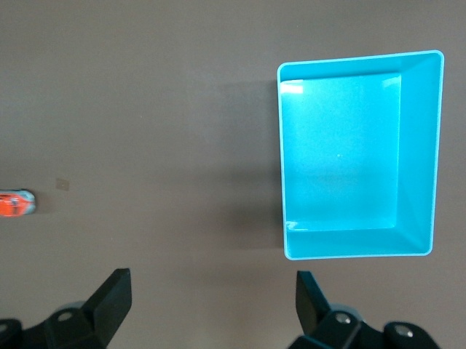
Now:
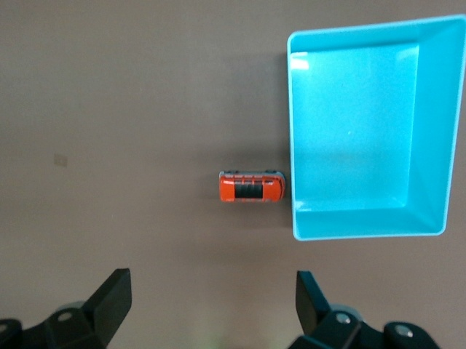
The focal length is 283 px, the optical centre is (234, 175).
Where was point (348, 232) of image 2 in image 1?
[339, 252]
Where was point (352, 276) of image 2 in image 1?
[346, 296]
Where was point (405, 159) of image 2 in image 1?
[393, 181]
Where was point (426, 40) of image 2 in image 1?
[407, 70]
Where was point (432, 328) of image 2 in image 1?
out of view
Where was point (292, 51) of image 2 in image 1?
[282, 79]
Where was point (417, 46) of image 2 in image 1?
[399, 75]
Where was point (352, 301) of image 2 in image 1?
hidden
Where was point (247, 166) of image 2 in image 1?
[242, 187]
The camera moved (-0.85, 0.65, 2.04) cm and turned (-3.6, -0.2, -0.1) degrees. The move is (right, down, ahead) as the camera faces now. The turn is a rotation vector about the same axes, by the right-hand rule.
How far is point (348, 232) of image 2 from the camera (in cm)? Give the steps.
Match in image 1: (339, 252)
Lens distortion: small
With the camera's turn undone = (339, 252) rotated by (3.6, 0.2, 0.1) degrees = (338, 233)
Disparity in x = 338 - 348 = -10 px
Pixels from centre = 338 - 234 = 104 px
Depth = (focal length * move right - pixels from centre * move ahead) / disparity = (283 * (-0.85) - 104 * 2.04) / (-10) = (-240.55 - 212.16) / (-10) = -452.71 / (-10) = 45.3 cm
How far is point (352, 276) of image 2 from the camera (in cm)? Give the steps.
Match in image 1: (346, 296)
Lens distortion: small
With the camera's turn undone = (346, 296) rotated by (3.6, 0.2, 0.1) degrees = (344, 276)
Disparity in x = 344 - 352 = -8 px, too small to triangulate
Estimated depth ≈ 57.9 cm
